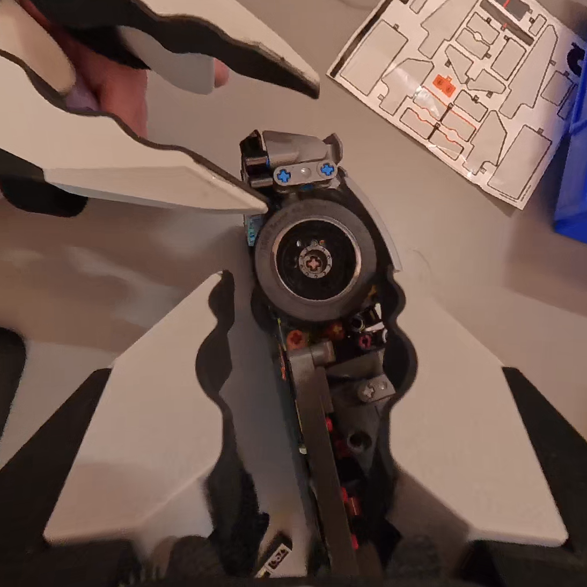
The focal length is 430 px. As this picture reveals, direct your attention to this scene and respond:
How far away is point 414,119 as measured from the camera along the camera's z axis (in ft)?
0.982

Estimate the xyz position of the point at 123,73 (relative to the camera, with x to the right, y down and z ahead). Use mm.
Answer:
(-70, -91, 189)

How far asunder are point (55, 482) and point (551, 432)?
0.084 meters

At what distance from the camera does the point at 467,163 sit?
0.297 metres

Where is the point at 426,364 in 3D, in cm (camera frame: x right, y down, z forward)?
(2.9, 1.6, 9.1)

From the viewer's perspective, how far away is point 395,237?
0.285 m

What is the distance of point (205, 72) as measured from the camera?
0.170 metres

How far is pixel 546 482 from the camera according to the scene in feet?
0.216

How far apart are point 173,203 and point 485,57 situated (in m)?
0.286

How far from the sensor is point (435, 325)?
10.3cm

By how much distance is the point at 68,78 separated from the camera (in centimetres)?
17.0

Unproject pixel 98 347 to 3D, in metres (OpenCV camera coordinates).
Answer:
(-0.112, 0.033, 0.253)

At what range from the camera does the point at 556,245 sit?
0.972 feet

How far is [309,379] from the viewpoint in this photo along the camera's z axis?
0.145 m
